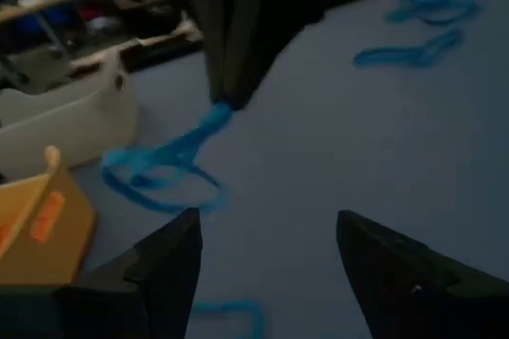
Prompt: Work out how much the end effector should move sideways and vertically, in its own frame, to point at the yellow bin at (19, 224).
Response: The sideways and vertical offset from the gripper's axis to the yellow bin at (19, 224) is 17.1 cm left and 5.2 cm down.

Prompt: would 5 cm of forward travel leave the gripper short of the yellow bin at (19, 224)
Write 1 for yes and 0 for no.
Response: 1

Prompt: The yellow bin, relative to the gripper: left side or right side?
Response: With the gripper as reference, the yellow bin sits to the left.

